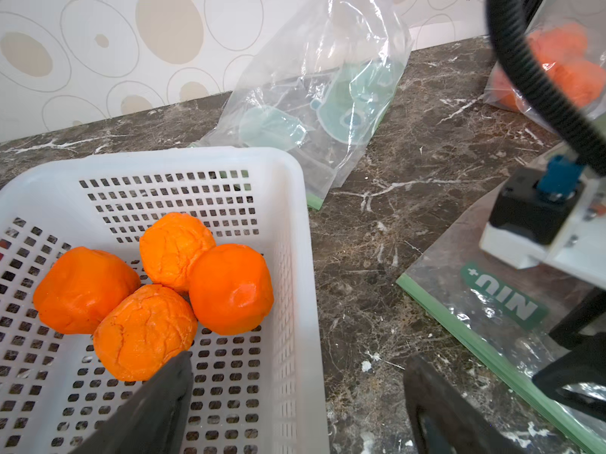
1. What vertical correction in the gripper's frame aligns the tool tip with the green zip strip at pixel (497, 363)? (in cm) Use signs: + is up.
-11.6
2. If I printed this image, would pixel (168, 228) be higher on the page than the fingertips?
yes
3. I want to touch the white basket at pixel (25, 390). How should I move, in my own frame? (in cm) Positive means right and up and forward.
-21.5, -11.4, 6.3
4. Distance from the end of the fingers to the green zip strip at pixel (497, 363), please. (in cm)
23.1
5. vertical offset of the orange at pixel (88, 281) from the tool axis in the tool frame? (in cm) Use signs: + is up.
-4.3
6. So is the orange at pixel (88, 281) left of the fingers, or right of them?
left
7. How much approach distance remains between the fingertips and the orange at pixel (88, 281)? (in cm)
10.3
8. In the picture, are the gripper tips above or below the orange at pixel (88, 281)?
below
